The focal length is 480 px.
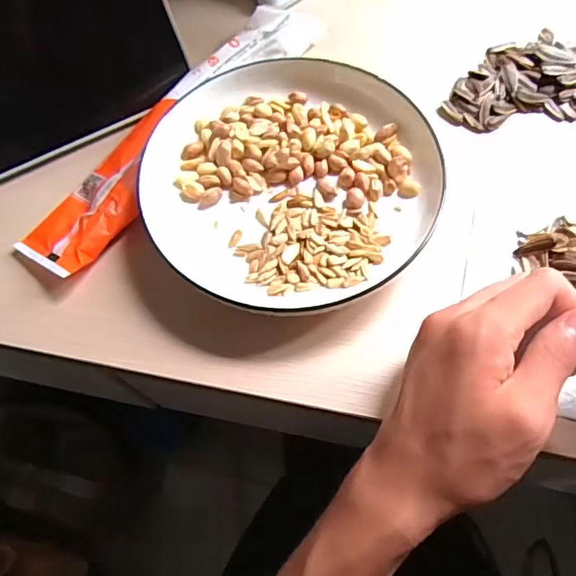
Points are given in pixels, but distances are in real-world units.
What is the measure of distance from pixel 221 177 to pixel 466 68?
206 millimetres

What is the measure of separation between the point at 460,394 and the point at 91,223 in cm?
23.7

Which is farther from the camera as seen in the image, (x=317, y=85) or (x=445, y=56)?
(x=445, y=56)

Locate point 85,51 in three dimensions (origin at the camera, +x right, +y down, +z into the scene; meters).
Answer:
(-0.276, -0.322, 0.659)

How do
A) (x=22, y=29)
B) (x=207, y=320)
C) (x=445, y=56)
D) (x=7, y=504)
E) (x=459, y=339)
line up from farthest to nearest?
(x=7, y=504), (x=22, y=29), (x=445, y=56), (x=207, y=320), (x=459, y=339)

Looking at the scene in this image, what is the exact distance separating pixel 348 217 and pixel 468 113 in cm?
12.8

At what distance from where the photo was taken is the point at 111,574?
882 millimetres

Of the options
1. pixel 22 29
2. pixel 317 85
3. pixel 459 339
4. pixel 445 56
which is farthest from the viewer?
pixel 22 29

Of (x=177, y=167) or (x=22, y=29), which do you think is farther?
(x=22, y=29)

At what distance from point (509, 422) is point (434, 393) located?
3.2 cm

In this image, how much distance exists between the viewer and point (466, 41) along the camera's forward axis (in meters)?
0.386

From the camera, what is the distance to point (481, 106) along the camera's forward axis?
0.344 metres

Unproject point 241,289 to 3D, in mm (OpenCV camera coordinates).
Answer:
(-27, 1, 284)

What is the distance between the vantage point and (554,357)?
209 mm

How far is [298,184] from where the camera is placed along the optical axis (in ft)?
1.038

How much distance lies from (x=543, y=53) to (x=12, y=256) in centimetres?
39.1

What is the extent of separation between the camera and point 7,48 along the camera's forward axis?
57.8cm

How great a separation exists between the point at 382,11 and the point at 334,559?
0.413 m

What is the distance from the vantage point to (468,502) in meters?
0.206

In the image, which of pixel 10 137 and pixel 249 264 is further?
pixel 10 137

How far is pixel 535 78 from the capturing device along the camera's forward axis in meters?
0.341

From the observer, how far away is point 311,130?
321mm

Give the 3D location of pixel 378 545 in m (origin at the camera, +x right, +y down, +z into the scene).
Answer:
(0.040, 0.113, 0.213)
